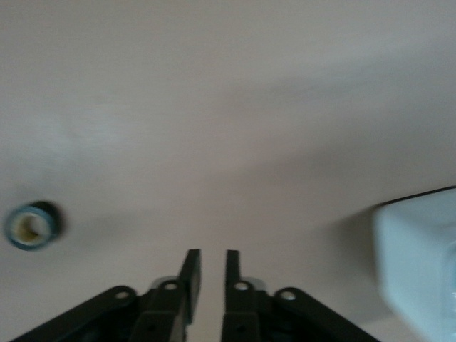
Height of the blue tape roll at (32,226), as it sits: 21 millimetres.
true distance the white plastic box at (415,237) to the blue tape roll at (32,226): 423 millimetres.
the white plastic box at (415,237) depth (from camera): 294 millimetres.
